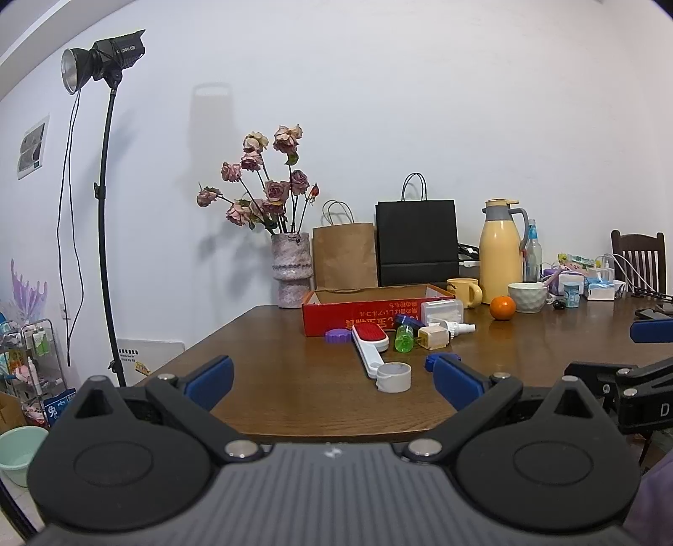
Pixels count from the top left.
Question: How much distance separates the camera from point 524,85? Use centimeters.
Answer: 94.8 cm

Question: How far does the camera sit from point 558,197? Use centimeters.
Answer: 98.7 cm

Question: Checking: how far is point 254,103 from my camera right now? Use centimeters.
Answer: 104.1 cm

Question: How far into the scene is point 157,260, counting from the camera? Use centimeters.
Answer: 113.0 cm

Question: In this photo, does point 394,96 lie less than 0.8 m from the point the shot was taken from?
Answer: Nope

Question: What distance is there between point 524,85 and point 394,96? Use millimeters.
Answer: 597 mm

